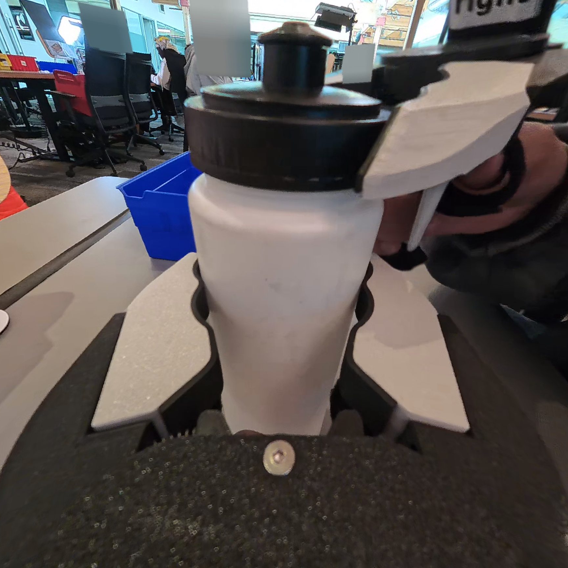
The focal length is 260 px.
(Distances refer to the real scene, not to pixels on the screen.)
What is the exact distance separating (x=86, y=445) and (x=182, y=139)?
4750 mm

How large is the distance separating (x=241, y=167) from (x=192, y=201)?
25 mm

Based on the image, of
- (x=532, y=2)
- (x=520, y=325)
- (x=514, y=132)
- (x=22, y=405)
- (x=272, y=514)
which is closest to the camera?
(x=272, y=514)

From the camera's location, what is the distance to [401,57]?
0.402ft

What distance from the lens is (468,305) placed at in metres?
0.341

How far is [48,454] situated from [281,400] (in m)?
0.085

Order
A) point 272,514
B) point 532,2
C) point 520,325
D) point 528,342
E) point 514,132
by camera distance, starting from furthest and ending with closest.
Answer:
1. point 520,325
2. point 528,342
3. point 532,2
4. point 514,132
5. point 272,514

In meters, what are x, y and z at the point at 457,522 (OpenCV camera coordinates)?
(0.027, 0.037, 0.043)

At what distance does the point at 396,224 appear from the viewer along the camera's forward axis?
0.518 ft

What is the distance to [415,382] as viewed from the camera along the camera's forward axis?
0.067m

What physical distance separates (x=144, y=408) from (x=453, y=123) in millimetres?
101

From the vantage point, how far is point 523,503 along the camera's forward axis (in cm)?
4.8

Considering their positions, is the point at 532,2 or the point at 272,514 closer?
the point at 272,514

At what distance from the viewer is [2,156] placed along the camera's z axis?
271.2cm

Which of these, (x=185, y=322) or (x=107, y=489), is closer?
(x=107, y=489)

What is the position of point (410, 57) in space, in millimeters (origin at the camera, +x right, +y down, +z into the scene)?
(60, -107, 120)

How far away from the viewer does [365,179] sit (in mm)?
60

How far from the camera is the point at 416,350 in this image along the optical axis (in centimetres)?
7.6

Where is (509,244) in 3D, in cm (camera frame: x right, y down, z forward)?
(16.9, -3.0, 19.7)

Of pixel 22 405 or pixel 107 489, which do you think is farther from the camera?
pixel 22 405

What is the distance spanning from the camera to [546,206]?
0.568ft

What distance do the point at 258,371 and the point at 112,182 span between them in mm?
670

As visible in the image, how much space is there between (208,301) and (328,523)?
8.2cm
